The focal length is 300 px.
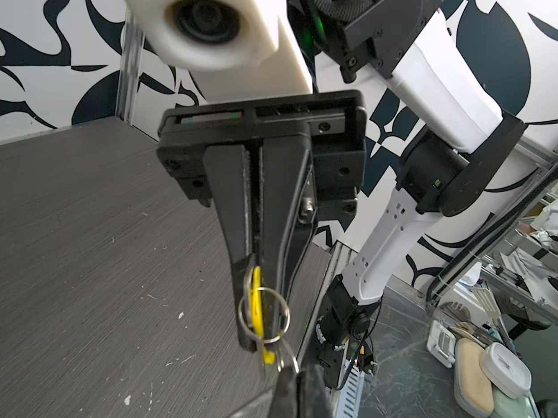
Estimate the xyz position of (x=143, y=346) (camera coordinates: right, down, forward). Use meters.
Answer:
(-0.201, 0.192, 0.461)

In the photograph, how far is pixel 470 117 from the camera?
0.967 ft

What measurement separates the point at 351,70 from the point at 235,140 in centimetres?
11.7

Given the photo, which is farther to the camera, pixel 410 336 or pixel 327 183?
pixel 410 336

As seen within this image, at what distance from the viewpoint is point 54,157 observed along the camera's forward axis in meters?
0.683

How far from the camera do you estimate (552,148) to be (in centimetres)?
60.2

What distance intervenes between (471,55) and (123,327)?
0.789 meters

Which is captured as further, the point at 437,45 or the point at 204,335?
the point at 204,335

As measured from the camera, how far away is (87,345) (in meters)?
0.434

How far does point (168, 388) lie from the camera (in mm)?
431

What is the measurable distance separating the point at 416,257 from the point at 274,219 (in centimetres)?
79.0

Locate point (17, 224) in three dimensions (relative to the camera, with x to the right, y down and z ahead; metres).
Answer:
(-0.434, 0.024, 0.532)

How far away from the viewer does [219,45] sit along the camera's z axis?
0.087 meters

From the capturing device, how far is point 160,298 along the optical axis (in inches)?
20.85

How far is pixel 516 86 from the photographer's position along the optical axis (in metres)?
0.587

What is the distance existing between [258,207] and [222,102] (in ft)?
0.175

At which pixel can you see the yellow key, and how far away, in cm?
(255, 294), 11.1 cm

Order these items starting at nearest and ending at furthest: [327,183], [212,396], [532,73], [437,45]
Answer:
1. [327,183]
2. [437,45]
3. [212,396]
4. [532,73]
